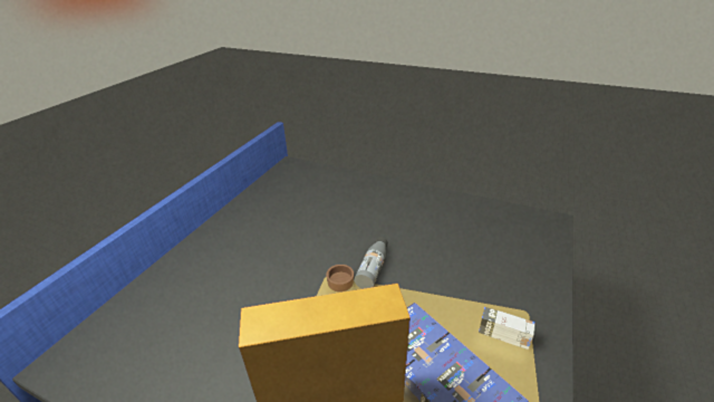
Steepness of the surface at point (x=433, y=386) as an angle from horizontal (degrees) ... 0 degrees
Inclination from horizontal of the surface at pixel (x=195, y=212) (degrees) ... 90 degrees
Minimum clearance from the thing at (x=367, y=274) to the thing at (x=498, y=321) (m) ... 0.23 metres
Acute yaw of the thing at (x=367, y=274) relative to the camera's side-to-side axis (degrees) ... 71 degrees
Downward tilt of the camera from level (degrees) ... 35 degrees
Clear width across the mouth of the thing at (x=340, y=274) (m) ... 0.05 metres
